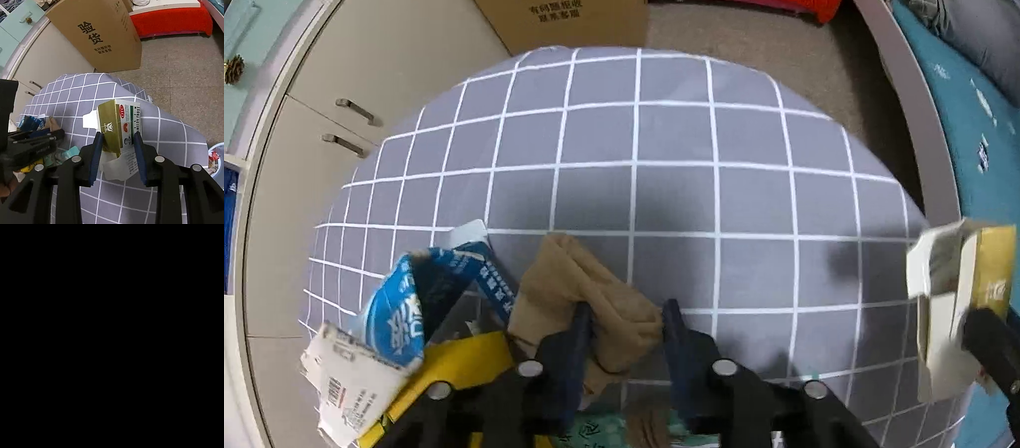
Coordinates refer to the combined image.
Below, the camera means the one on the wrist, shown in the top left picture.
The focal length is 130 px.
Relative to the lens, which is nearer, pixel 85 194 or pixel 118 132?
pixel 118 132

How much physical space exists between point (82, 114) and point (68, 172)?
0.169 metres

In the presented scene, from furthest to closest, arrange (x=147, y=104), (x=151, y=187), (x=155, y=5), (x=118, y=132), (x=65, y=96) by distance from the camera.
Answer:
(x=155, y=5), (x=65, y=96), (x=147, y=104), (x=151, y=187), (x=118, y=132)

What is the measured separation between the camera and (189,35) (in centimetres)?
93.4

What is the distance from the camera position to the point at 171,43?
3.300 ft

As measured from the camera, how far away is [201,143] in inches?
5.28

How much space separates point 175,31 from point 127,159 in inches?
50.41

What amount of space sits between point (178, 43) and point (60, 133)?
126.6 cm

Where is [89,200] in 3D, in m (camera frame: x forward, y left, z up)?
(0.165, 0.039, -0.144)

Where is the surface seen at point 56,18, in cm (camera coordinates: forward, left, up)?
(63.5, 40.6, 64.5)

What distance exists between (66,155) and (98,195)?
8.0 centimetres

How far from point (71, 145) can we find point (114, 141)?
0.442 ft

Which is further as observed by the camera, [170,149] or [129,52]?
[129,52]

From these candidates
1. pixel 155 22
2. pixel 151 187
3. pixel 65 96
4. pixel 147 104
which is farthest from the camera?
pixel 155 22

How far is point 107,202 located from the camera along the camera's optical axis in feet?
0.498

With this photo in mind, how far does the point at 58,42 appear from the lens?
0.801 metres

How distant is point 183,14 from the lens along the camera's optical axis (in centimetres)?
69.7

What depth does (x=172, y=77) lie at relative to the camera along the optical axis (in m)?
0.908

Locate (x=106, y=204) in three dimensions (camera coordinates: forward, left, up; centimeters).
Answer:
(15.1, 1.1, -14.0)

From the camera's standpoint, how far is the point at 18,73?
0.566 metres

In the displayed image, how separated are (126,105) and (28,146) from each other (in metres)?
0.121

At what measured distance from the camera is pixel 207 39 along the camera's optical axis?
2.700ft

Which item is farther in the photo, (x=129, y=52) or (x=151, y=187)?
(x=129, y=52)
